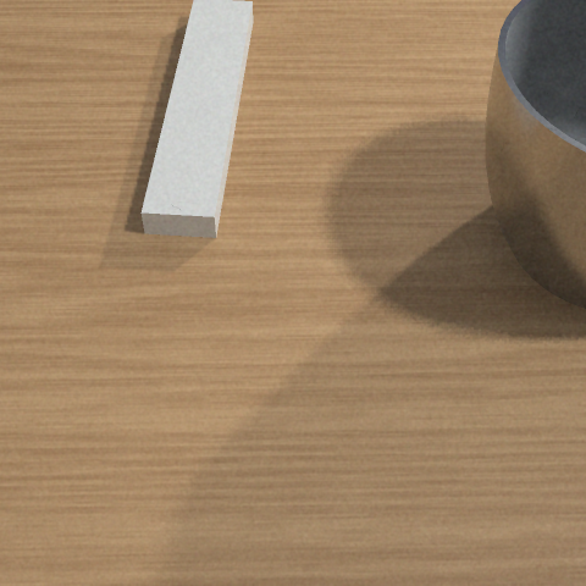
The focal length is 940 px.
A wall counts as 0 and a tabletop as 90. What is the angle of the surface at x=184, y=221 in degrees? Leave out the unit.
2
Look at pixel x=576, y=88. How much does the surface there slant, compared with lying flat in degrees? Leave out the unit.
78
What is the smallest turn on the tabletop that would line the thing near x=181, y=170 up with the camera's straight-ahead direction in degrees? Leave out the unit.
4
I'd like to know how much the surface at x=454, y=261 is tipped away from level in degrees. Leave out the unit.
0
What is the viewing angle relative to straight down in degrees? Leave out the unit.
40
